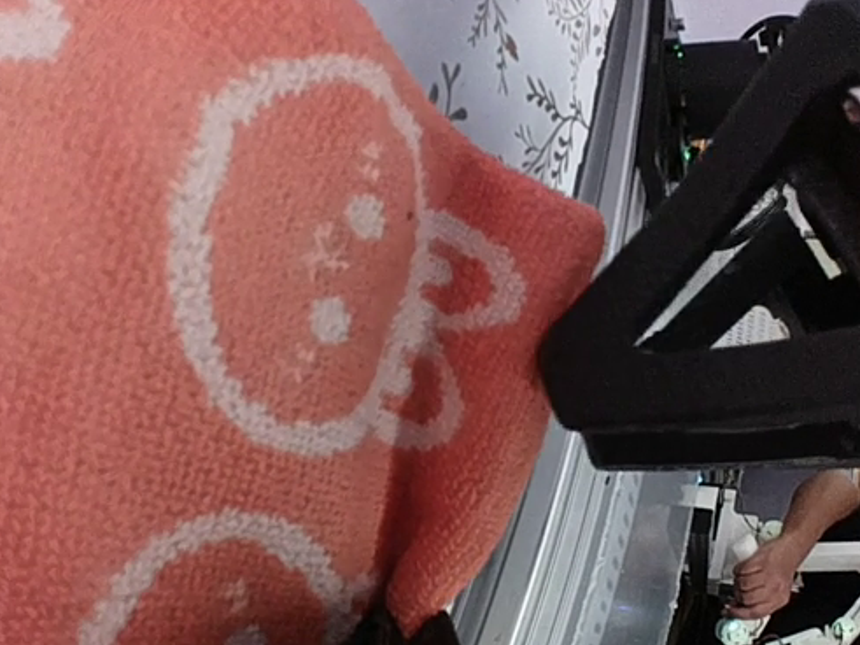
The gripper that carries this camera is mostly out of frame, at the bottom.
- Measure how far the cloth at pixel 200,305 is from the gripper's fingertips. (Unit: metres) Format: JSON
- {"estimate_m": 0.07}
